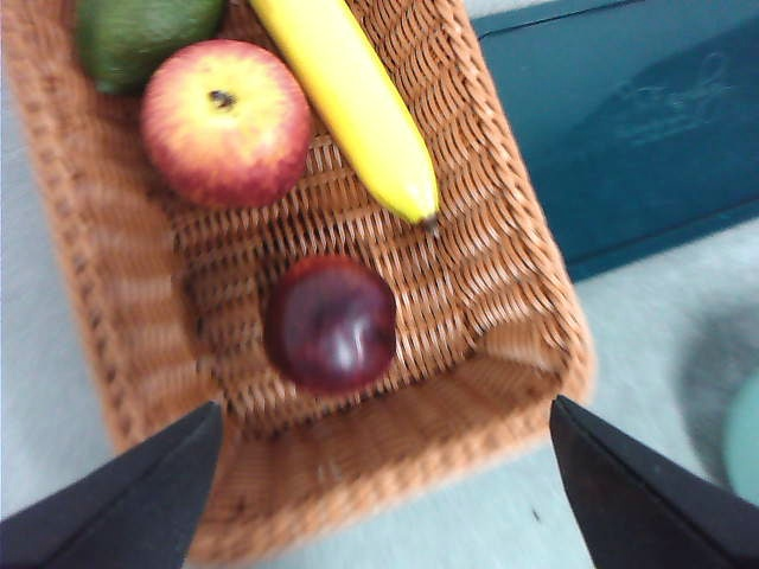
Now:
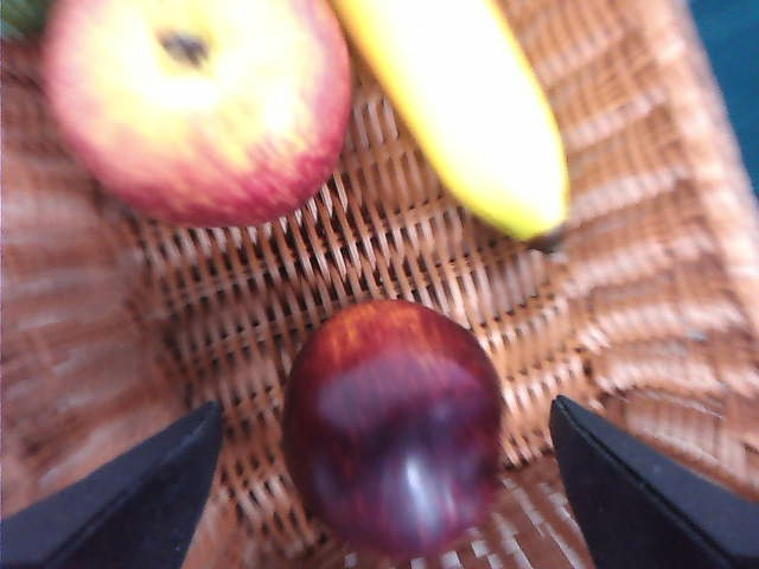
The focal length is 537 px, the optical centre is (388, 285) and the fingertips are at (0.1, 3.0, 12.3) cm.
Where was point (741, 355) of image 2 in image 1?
[537, 286]
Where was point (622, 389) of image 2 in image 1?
[485, 330]
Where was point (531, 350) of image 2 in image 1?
[428, 305]
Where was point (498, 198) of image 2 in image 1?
[396, 192]
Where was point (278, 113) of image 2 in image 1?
[269, 135]
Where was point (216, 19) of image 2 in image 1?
[240, 87]
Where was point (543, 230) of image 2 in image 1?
[425, 215]
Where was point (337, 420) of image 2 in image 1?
[296, 308]
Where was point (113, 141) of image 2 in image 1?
[181, 147]
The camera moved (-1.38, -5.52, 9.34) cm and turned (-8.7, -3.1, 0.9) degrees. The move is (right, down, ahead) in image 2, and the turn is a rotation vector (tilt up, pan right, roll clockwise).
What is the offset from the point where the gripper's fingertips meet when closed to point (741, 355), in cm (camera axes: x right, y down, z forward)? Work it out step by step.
In image 1: (537, 286)
Lens distortion: small
Corrected for the turn = (537, 286) rotated by (8.7, 3.1, -0.9) degrees = (570, 200)
Disparity in x = 570 − 741 = -171 px
Pixels from centre = 570 − 388 = 182 px
Depth = (focal length × move right − pixels from centre × move ahead) / disparity = (537 × (-1.38) − 182 × 9.34) / (-171) = (-741.06 − 1699.88) / (-171) = -2440.94 / (-171) = 14.3 cm
Right of the camera = (x − centre x) × depth / focal length = (741 − 388) × 14.3 / 537 = 9.4 cm
Down from the camera = (y − centre y) × depth / focal length = (355 − 285) × 14.3 / 537 = 1.9 cm
Offset = (right, down, depth) − fingertips = (9.4, 1.9, 14.3) − (0.1, 3.0, 12.3) = (9.3, -1.1, 2.0) cm
Between the fingers? no
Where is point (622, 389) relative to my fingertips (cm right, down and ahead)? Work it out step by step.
In image 1: (485, 330)
Lens distortion: small
Corrected for the turn = (485, 330) rotated by (8.7, 3.1, -0.9) degrees = (515, 247)
Disparity in y = 247 − 389 = -142 px
Pixels from centre = 247 − 285 = -38 px
Depth = (focal length × move down − pixels from centre × move ahead) / disparity = (537 × (-5.52) − (-38) × 9.34) / (-142) = (-2964.24 − (-354.92)) / (-142) = -2609.32 / (-142) = 18.4 cm
Right of the camera = (x − centre x) × depth / focal length = (622 − 388) × 18.4 / 537 = 8.0 cm
Down from the camera = (y − centre y) × depth / focal length = (389 − 285) × 18.4 / 537 = 3.6 cm
Offset = (right, down, depth) − fingertips = (8.0, 3.6, 18.4) − (0.1, 3.0, 12.3) = (7.9, 0.6, 6.1) cm
Between the fingers? no
